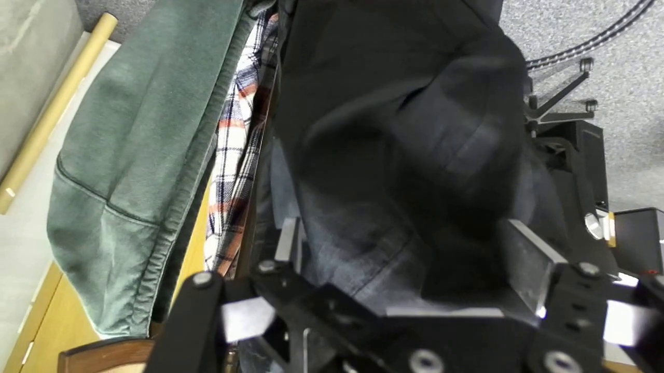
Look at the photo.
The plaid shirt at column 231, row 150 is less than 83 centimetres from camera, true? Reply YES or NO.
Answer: YES
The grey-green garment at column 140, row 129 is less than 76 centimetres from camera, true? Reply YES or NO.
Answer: YES
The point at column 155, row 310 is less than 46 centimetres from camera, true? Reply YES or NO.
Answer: YES
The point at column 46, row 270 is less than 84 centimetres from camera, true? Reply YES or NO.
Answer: NO
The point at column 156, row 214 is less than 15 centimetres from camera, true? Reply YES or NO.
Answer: NO
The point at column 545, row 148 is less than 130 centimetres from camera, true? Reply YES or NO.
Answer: NO
